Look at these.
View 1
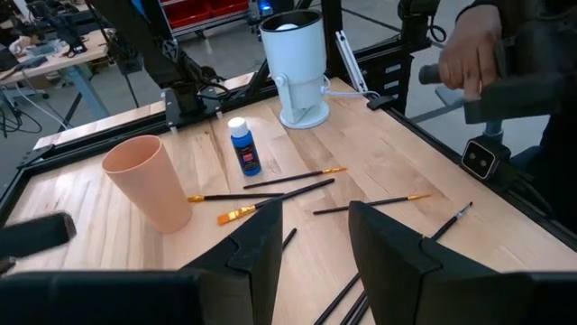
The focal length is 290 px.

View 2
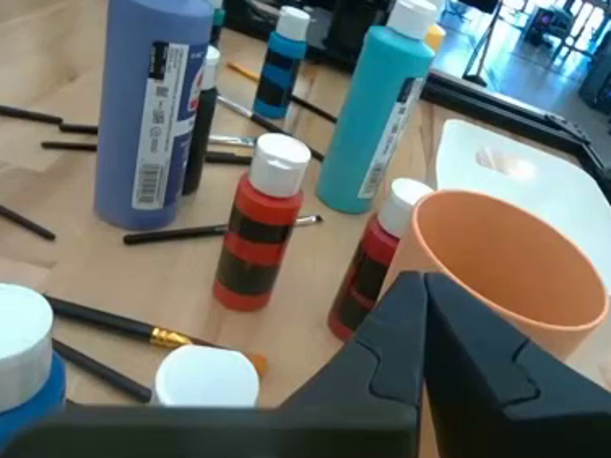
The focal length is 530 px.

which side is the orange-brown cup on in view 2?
right
